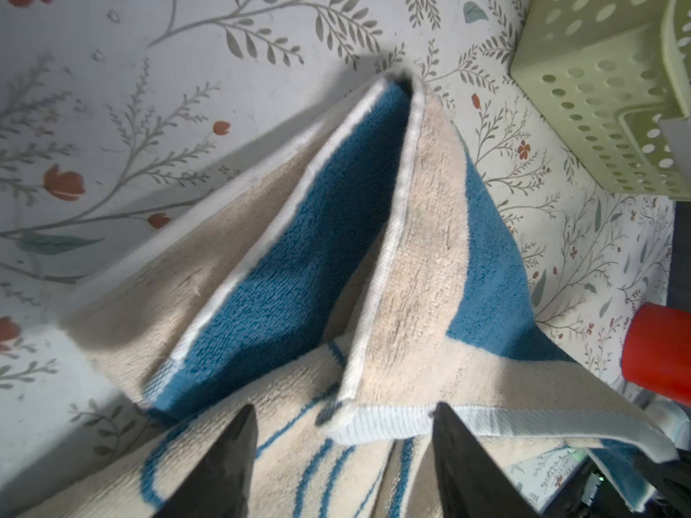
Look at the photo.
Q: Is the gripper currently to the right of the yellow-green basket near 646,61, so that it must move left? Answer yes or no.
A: no
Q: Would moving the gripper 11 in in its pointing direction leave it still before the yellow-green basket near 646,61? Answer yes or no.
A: no
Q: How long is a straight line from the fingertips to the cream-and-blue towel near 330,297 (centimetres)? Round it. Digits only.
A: 6
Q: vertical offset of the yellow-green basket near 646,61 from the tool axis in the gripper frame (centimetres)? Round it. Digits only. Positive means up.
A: 10
